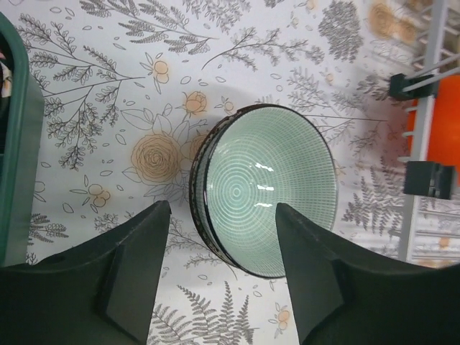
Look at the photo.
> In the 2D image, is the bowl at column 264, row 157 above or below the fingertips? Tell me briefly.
The bowl at column 264, row 157 appears above the fingertips in the 2D image.
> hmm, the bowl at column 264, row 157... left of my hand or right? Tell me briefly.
I'd say right.
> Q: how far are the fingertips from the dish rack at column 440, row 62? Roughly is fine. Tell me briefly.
24 cm.
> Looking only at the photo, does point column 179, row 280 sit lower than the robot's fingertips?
Yes.
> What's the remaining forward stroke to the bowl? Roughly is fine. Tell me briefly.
About 7 cm along the axis.
